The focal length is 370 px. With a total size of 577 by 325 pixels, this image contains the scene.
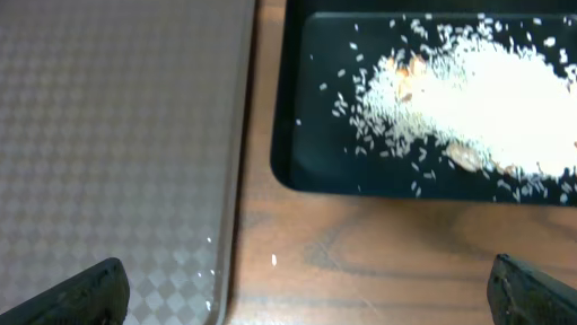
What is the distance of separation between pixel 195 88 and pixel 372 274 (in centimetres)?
22.0

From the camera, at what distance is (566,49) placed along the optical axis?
0.30 meters

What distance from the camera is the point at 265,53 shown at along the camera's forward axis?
0.34 m

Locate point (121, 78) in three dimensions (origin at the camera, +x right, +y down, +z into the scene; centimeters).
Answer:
(-15.7, -7.9, 34.7)

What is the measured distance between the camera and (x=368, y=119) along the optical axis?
1.003 feet

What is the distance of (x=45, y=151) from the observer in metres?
0.34

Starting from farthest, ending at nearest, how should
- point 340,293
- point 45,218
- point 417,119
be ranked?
point 45,218 → point 417,119 → point 340,293

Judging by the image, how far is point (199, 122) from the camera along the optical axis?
32.6 cm

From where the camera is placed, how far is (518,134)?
0.28 meters

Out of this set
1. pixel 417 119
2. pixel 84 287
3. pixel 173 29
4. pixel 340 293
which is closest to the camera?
pixel 84 287

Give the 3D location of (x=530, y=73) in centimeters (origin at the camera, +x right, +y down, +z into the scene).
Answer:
(20.2, -7.4, 29.5)

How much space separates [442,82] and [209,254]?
9.40 inches

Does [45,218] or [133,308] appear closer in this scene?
[133,308]

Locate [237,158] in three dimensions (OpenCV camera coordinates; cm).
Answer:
(-4.2, -0.3, 30.6)

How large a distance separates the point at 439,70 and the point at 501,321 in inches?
10.23

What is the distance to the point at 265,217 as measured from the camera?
0.30 metres

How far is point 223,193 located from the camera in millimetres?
306

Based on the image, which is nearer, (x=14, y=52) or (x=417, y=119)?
(x=417, y=119)

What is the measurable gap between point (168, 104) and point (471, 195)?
0.27 metres

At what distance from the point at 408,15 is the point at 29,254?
0.39 m

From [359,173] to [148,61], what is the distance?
223 millimetres

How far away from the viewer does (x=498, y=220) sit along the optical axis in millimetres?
276
